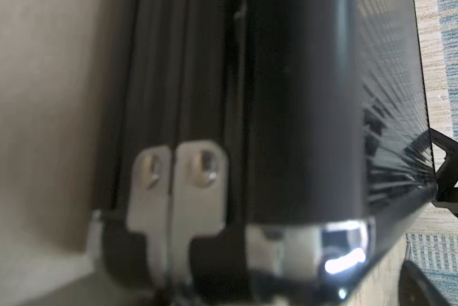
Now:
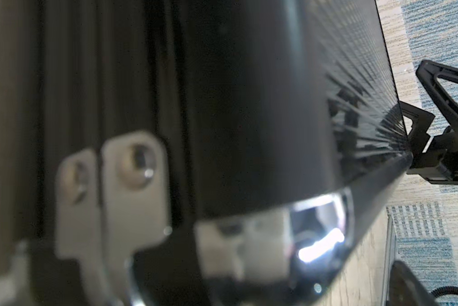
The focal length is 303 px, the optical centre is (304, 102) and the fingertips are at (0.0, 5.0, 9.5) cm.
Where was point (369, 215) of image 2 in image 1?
[389, 240]
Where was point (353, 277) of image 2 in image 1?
[367, 300]
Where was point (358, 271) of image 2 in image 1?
[373, 296]
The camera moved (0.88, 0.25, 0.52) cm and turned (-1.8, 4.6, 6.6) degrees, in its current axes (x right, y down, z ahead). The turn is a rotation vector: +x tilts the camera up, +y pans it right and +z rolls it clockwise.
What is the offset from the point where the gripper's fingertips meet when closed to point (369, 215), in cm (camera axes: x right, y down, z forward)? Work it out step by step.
Same point in image 1: (389, 240)
Lens distortion: small
Corrected for the turn = (389, 240) rotated by (1.8, -4.6, -6.6) degrees = (377, 217)
Shift in x = 377 - 369 = 8 px, too small to triangulate
Depth ≈ 11.5 cm
Right of the camera ≈ 2.5 cm
Down from the camera ≈ 4.0 cm
From the fingertips = (right, down, depth) - fingertips = (2.5, 4.0, 11.5) - (0.0, 5.0, 9.5) = (2.5, -1.0, 2.0) cm
Between the fingers? no
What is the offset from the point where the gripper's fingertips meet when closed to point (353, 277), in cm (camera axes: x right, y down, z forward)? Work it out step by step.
Same point in image 1: (367, 300)
Lens distortion: small
Corrected for the turn = (367, 300) rotated by (1.8, -4.6, -6.6) degrees = (362, 277)
Shift in x = 362 - 353 = 9 px, too small to triangulate
Depth ≈ 28.5 cm
Right of the camera ≈ 4.6 cm
Down from the camera ≈ 15.4 cm
From the fingertips = (right, down, depth) - fingertips = (4.6, 15.4, 28.5) - (0.0, 5.0, 9.5) = (4.6, 10.4, 19.0) cm
Between the fingers? no
